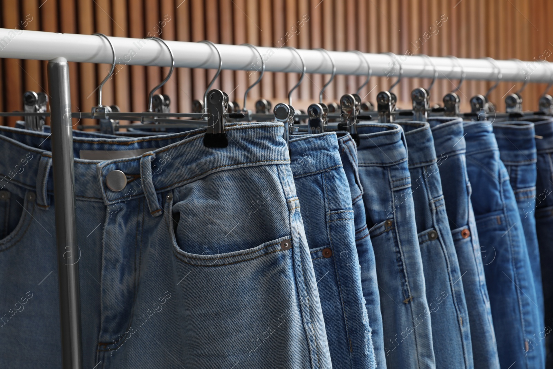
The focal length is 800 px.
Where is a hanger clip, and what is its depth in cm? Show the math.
Pixel: (215, 120)
Edge pixels: (215, 146), (216, 89)
Span in pixels = √((216 − 215)² + (146 − 89)²) = 57 px
True span ≈ 5.1 cm
Distance from the camera = focal length × true span ÷ span in pixels = 800 × 5.1 ÷ 57 = 71.6 cm
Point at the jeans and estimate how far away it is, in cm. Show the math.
Pixel: (525, 196)
Edge pixels: (515, 122), (544, 357)
Span in pixels = √((544 − 515)² + (357 − 122)²) = 237 px
True span ≈ 30.4 cm
Distance from the camera = focal length × true span ÷ span in pixels = 800 × 30.4 ÷ 237 = 102.6 cm
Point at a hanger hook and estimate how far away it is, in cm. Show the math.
Pixel: (168, 75)
Edge pixels: (150, 111), (166, 42)
Span in pixels = √((166 − 150)² + (111 − 42)²) = 71 px
True span ≈ 8.2 cm
Distance from the camera = focal length × true span ÷ span in pixels = 800 × 8.2 ÷ 71 = 92.4 cm
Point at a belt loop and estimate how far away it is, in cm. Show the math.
Pixel: (149, 185)
Edge pixels: (144, 155), (155, 215)
Span in pixels = √((155 − 144)² + (215 − 155)²) = 61 px
True span ≈ 5.6 cm
Distance from the camera = focal length × true span ÷ span in pixels = 800 × 5.6 ÷ 61 = 73.4 cm
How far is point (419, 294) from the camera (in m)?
0.839
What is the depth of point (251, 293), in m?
0.697
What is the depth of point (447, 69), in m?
1.099
